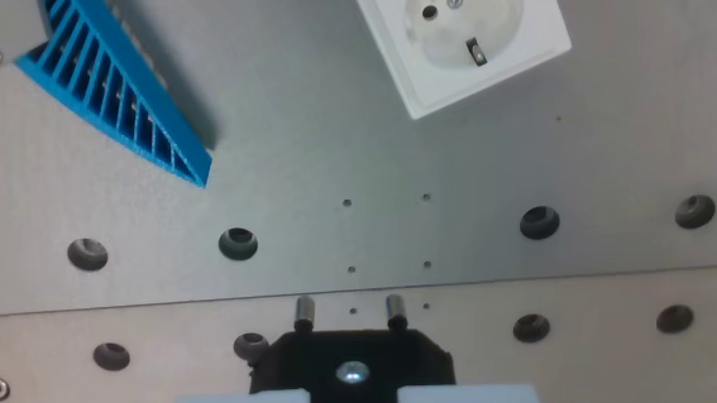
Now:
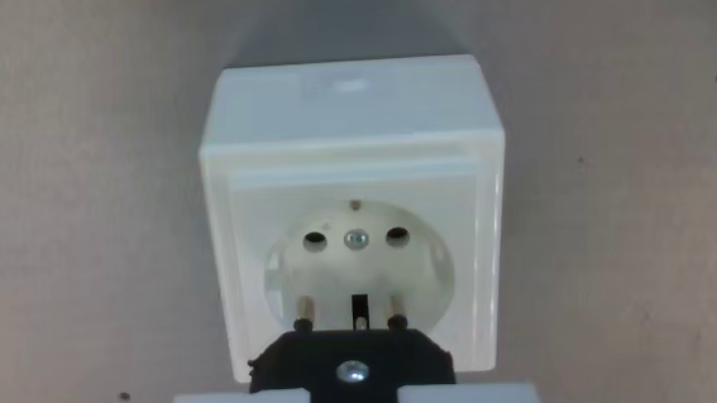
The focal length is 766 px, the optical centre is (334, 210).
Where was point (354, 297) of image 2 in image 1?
[468, 42]
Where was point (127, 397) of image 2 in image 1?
[349, 204]
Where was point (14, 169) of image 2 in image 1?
[234, 62]
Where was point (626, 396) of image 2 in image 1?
[697, 74]
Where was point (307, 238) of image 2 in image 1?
[425, 14]
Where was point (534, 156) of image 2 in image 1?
out of view
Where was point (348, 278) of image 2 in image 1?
[460, 30]
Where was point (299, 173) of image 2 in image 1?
out of view
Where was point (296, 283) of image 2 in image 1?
[428, 44]
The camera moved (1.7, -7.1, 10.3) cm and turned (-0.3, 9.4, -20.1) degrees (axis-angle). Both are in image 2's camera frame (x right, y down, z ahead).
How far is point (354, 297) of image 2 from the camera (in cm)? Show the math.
Same point in image 1: (468, 42)
Lens distortion: small
Corrected for the turn = (468, 42) rotated by (0.3, -9.4, 20.1) degrees = (393, 75)
Disparity in y = 75 - 297 = -222 px
Pixels from centre = 75 - 210 = -135 px
Depth = (focal length * move down - pixels from centre * move ahead) / disparity = (766 * (-7.1) - (-135) * 10.3) / (-222) = (-5438.6 - (-1390.5)) / (-222) = -4048.1 / (-222) = 18.2 cm
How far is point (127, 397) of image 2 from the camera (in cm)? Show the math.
Same point in image 1: (349, 204)
Lens distortion: small
Corrected for the turn = (349, 204) rotated by (0.3, -9.4, 20.1) degrees = (227, 184)
Disparity in y = 184 - 397 = -213 px
Pixels from centre = 184 - 210 = -26 px
Depth = (focal length * move down - pixels from centre * move ahead) / disparity = (766 * (-7.1) - (-26) * 10.3) / (-213) = (-5438.6 - (-267.8)) / (-213) = -5170.8 / (-213) = 24.3 cm
